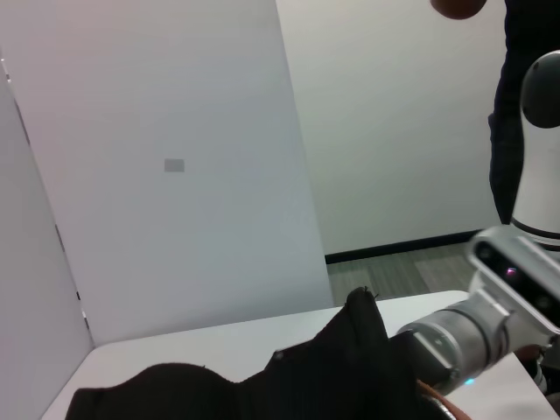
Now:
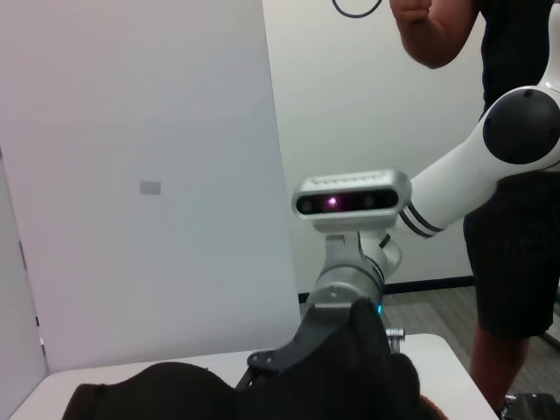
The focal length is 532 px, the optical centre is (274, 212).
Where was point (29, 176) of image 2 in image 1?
[58, 162]
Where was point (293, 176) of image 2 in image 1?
[315, 138]
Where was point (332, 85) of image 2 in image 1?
[349, 42]
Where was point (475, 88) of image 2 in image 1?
[498, 33]
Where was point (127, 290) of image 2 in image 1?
[160, 265]
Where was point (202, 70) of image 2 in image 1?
[215, 45]
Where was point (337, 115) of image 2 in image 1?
[356, 72]
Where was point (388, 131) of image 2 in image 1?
[409, 85]
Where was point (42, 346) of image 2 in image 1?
[85, 319]
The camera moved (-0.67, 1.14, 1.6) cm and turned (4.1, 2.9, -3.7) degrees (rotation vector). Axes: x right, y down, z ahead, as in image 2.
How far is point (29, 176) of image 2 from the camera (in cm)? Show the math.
Same point in image 1: (58, 162)
Lens distortion: small
With the camera's turn undone = (58, 162) rotated by (-4.1, -2.9, 3.7) degrees = (30, 185)
Parallax in y = 185 - 176 = 9 px, too small to triangulate
Depth ~ 76.6 cm
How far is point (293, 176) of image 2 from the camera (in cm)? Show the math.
Same point in image 1: (315, 138)
Lens distortion: small
With the camera's turn undone = (315, 138) rotated by (-4.1, -2.9, 3.7) degrees = (291, 179)
Parallax in y = 179 - 176 = 3 px, too small to triangulate
Depth ~ 246.2 cm
